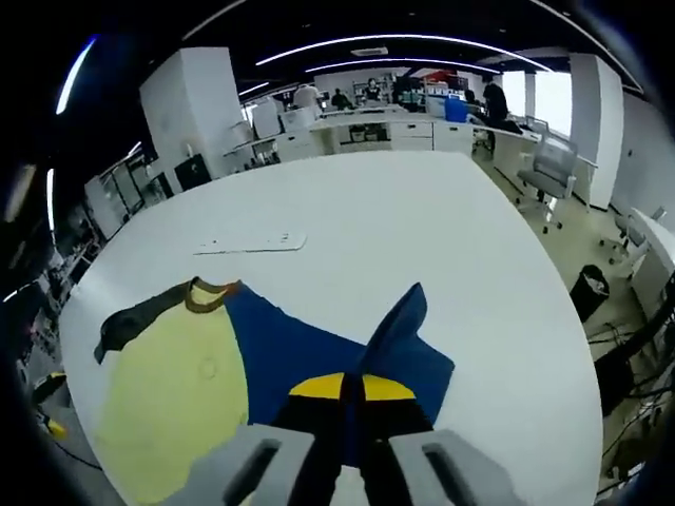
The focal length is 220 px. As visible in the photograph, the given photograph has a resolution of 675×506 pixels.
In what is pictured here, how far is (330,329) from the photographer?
25.7 centimetres

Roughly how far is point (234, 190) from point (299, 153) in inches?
61.88

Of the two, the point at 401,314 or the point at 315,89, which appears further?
the point at 315,89

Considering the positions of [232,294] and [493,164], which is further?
[493,164]

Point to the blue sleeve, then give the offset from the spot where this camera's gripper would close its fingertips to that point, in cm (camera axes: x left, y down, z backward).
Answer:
(406, 316), offset (-2.9, -2.4, -1.8)

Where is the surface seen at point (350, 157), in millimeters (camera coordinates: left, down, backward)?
(-13, -424, -752)

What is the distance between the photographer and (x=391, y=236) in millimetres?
367

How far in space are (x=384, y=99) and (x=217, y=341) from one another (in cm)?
595.0

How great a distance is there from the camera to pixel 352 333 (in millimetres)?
249

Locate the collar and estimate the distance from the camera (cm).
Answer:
(206, 293), 32.6 cm

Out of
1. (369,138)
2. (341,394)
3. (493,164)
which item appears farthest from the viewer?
(369,138)

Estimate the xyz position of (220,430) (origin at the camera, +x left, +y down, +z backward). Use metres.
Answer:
(0.139, 0.175, -0.169)

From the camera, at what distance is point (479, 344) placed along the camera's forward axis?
0.21 m

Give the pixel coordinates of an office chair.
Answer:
(554,169)

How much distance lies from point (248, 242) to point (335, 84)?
6.19m

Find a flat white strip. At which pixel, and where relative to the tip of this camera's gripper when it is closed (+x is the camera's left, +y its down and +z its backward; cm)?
(251, 244), offset (20.5, -11.1, -29.4)

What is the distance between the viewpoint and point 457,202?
1.386ft

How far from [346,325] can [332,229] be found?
0.21m

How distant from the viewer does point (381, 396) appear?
0.08 m

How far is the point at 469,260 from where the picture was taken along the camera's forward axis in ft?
0.98

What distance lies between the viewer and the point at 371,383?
9.5 cm
